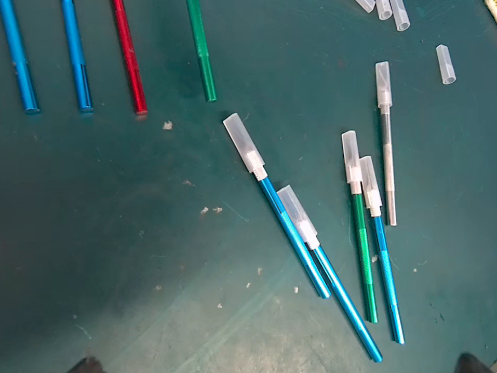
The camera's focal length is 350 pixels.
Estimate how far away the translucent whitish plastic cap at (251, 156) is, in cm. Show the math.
Real size ≈ 4.8 cm
Edges: (229, 116), (263, 178)
Size in pixels = √((263 − 229)² + (178 − 116)²) = 71 px
Depth = focal length × real size ÷ size in pixels = 350 × 4.8 ÷ 71 = 23.7 cm
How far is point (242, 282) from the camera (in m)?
0.228
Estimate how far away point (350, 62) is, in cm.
30.9
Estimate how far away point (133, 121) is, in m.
0.220
